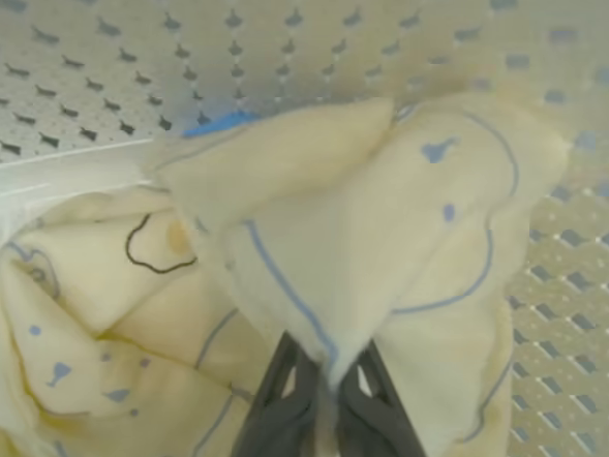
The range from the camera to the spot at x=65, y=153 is 7.7 in.
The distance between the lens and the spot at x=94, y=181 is 8.0 in.
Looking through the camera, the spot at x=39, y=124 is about 6.8 in away.
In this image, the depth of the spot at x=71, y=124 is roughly 6.9 in.
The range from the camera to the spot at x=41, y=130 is 7.0 in.
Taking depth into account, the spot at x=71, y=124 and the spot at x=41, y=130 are 0.4 in apart.
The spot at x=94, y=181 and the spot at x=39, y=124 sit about 1.4 in from each other.
